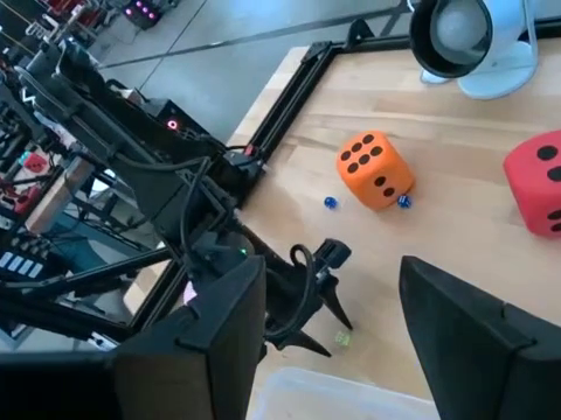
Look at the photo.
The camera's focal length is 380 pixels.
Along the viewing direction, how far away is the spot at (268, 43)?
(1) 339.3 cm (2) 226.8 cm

(1) 339.3 cm

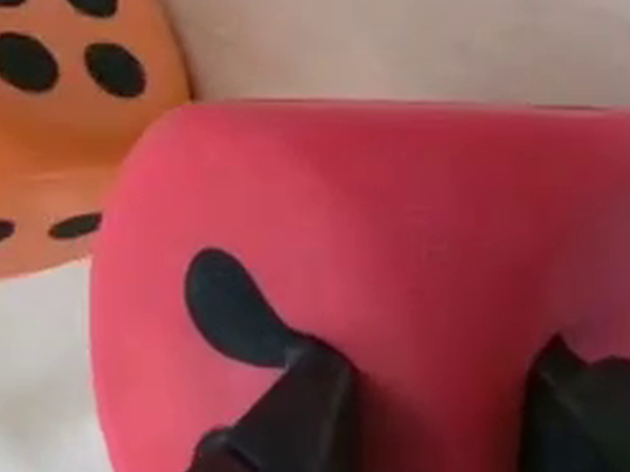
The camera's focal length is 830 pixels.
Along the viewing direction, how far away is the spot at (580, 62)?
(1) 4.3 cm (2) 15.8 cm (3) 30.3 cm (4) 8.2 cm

(2) 15.8 cm

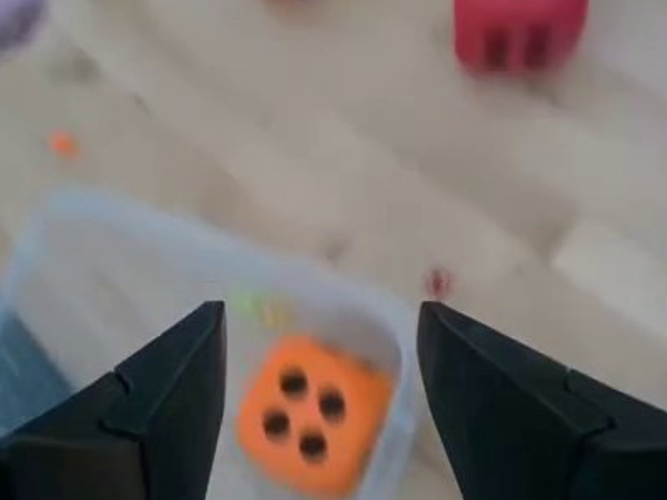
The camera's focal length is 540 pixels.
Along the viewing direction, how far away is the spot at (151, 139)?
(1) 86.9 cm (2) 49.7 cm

(2) 49.7 cm

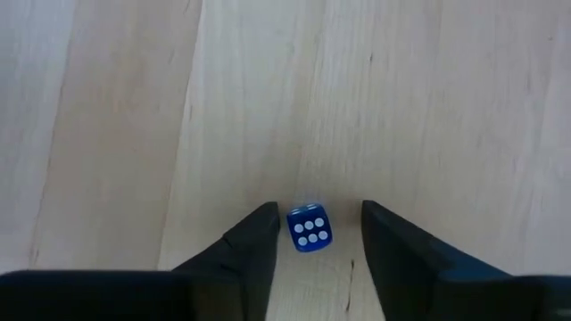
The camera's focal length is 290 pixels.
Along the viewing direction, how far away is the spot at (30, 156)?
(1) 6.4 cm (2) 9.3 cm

(2) 9.3 cm

